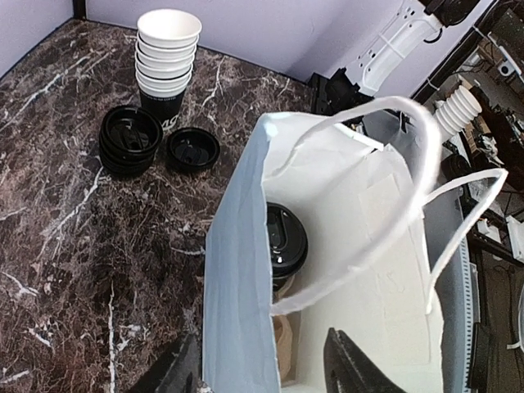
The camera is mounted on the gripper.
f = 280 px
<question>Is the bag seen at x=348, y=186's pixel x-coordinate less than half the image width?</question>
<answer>no</answer>
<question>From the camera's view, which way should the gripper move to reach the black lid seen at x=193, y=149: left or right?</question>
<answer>left</answer>
